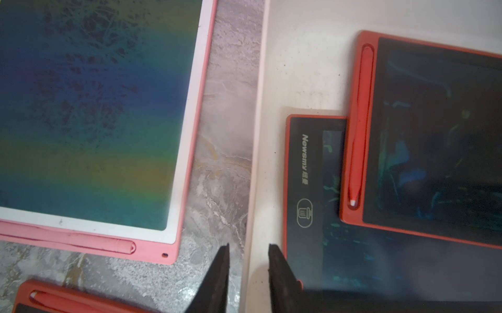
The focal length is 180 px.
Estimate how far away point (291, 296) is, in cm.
6.1
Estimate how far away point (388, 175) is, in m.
0.132
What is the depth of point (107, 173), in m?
0.141
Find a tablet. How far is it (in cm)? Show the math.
Position in the image: (429, 160)
Opposite edges: (419, 235), (439, 44)
Span in pixels = √((439 − 419)² + (235 − 44)²) = 192 px
Actual span ≈ 14.4 cm
Depth = focal length × actual span ÷ span in pixels = 180 × 14.4 ÷ 192 = 13.5 cm
